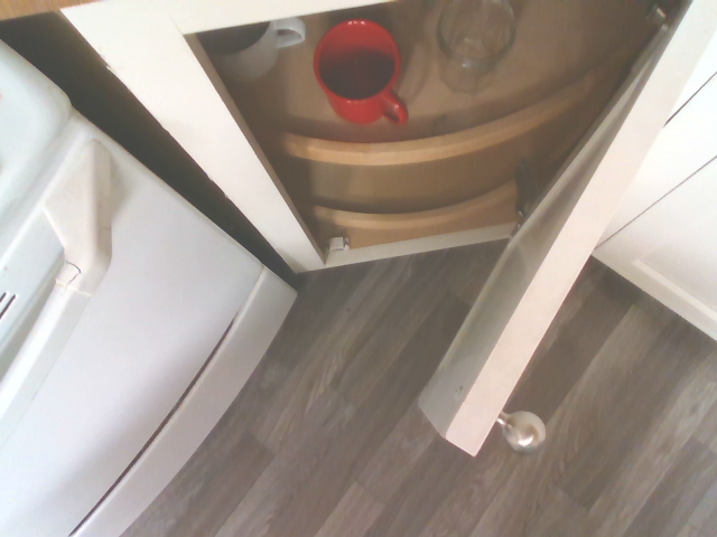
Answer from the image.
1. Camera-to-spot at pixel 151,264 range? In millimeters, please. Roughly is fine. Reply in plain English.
I'd say 612 mm.
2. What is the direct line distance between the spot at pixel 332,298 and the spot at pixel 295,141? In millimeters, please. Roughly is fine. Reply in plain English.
Close to 454 mm.
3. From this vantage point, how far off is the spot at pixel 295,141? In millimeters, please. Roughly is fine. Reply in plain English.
777 mm, roughly.
